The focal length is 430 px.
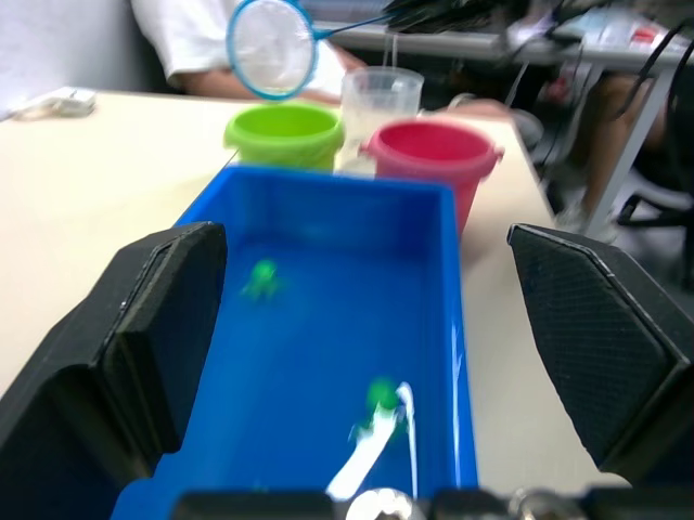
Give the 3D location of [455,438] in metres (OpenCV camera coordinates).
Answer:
(0.043, 0.070, 0.166)

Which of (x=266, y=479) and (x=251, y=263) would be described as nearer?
(x=266, y=479)

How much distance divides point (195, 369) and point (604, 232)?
61.04 inches

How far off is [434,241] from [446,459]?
167 mm

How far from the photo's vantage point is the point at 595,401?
0.069m

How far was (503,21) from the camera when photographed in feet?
1.099

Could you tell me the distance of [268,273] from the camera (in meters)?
0.328

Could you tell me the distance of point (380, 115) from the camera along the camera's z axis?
1.459ft

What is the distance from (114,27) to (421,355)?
3.080ft

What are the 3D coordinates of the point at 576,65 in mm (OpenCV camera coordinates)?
(563, -474, 1026)

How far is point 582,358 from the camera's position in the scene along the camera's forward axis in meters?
0.072

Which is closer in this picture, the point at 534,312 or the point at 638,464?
the point at 638,464

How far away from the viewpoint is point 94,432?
5.8cm

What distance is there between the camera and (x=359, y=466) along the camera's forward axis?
0.684ft

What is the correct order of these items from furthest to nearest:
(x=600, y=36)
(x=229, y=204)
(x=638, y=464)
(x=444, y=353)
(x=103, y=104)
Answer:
(x=600, y=36), (x=103, y=104), (x=229, y=204), (x=444, y=353), (x=638, y=464)

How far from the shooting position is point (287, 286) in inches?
12.76

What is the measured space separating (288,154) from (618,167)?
119.3 cm

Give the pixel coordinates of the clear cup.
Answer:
(381, 104)
